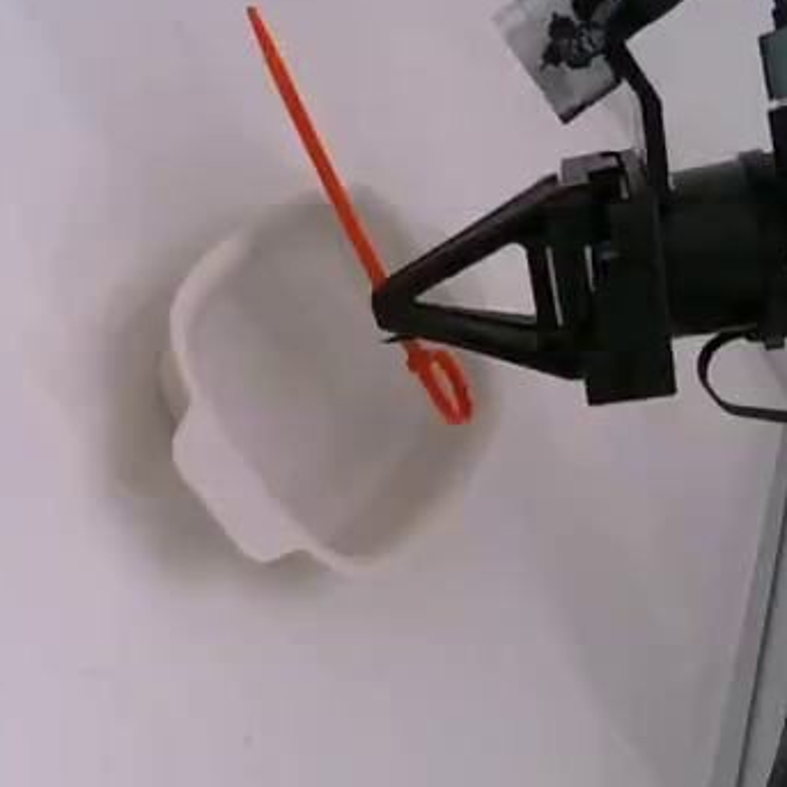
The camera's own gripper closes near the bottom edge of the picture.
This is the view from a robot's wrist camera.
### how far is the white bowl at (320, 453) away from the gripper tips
The gap is 311 mm.

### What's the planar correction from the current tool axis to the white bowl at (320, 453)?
You'd move 8 mm left and 113 mm down.

